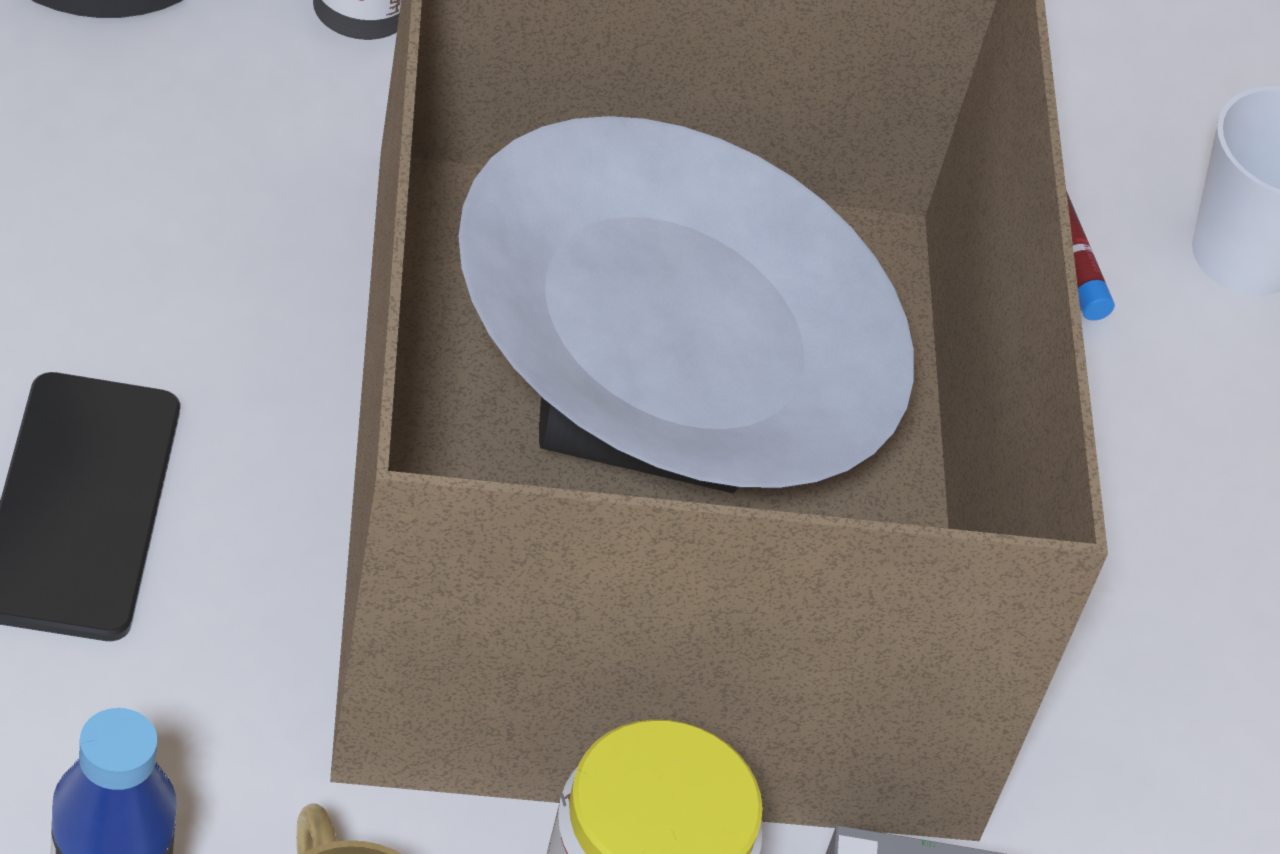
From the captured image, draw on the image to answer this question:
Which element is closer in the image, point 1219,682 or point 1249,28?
point 1219,682

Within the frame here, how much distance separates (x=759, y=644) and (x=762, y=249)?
279 mm

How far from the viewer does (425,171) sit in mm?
1669

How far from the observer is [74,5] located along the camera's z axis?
169.6cm

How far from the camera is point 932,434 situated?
63.28 inches

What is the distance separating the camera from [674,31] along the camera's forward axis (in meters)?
1.60

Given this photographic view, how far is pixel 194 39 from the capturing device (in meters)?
1.71

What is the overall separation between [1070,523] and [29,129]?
2.039 ft

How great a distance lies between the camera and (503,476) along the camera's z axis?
1545 millimetres

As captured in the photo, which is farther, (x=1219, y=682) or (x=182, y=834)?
(x=1219, y=682)

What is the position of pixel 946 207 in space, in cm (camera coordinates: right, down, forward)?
(16.1, -11.5, 165.5)

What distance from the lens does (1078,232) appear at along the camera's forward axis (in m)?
1.70

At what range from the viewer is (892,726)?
138.5cm

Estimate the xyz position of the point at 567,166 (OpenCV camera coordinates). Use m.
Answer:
(-0.035, -0.126, 1.527)

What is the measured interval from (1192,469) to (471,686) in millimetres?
452

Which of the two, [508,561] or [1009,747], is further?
[1009,747]

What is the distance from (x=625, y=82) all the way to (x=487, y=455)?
0.718ft
